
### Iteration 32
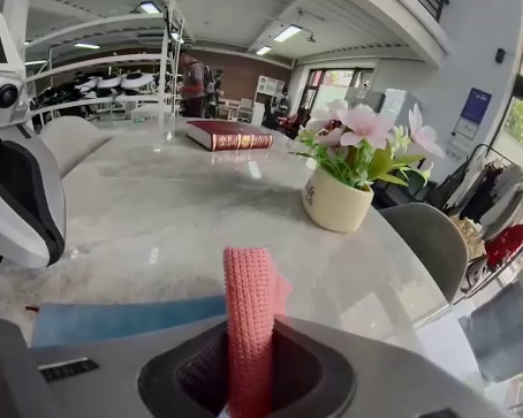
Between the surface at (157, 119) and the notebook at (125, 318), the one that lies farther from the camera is the surface at (157, 119).
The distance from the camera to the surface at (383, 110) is 2303 mm.
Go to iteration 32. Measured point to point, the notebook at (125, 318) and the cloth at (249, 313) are 114 mm apart.
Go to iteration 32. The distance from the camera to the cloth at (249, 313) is 67 mm.

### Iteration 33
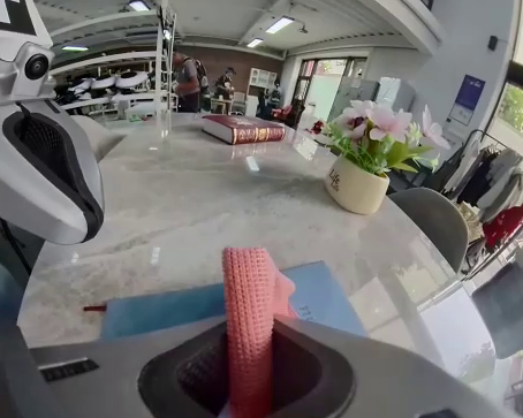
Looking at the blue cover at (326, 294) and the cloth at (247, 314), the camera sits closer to the cloth.
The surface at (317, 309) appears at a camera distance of 139 mm.
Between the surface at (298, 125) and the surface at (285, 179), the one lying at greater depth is the surface at (298, 125).

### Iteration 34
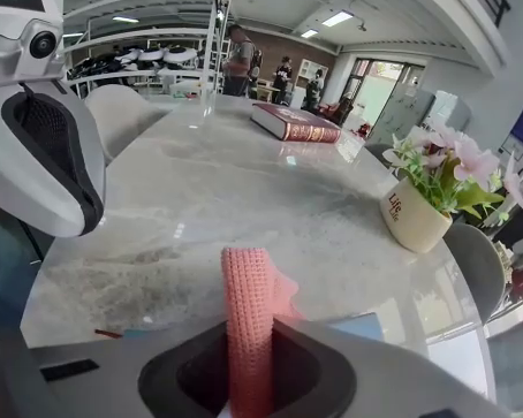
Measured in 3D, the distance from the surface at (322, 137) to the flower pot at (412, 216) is 328 mm.
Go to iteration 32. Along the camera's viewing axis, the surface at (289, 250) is 217 mm out.
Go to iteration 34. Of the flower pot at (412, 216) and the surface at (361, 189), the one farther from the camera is the surface at (361, 189).
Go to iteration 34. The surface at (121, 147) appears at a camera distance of 452 mm.
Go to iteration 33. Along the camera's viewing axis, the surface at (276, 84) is 5276 mm out.
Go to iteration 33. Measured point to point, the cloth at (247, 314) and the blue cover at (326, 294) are 116 mm apart.
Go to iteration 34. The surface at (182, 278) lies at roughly 129 mm from the camera.
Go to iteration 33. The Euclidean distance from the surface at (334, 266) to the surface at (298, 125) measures 5481 mm.
